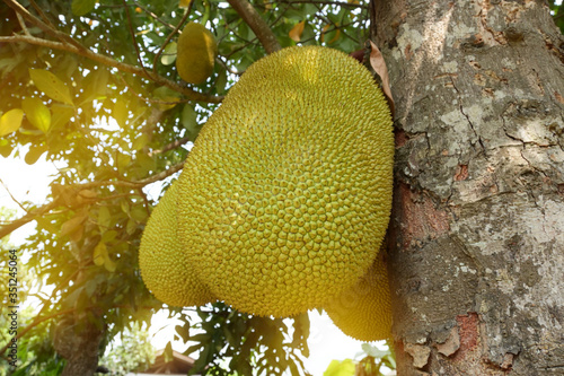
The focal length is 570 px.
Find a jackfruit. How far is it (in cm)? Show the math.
Pixel: (290, 184)
Opposite edges: (247, 311), (333, 51)
Span in pixels = √((333 − 247)² + (311 − 51)²) = 274 px
Actual span ≈ 44.2 cm
Distance = focal length × actual span ÷ span in pixels = 570 × 44.2 ÷ 274 = 91.9 cm
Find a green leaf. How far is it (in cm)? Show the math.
Pixel: (51, 85)
Opposite edges: (29, 69), (73, 104)
Span in pixels = √((73 − 29)² + (104 − 69)²) = 56 px
Actual span ≈ 11.1 cm
Distance = focal length × actual span ÷ span in pixels = 570 × 11.1 ÷ 56 = 113.0 cm
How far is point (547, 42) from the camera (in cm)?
98.9
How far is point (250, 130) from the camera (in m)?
0.968
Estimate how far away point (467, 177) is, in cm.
86.7
